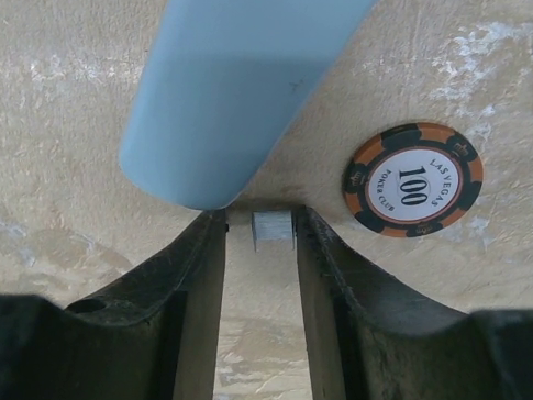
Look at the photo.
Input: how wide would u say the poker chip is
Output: That'd be about 1.6in.
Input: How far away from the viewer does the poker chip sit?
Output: 5.4in.
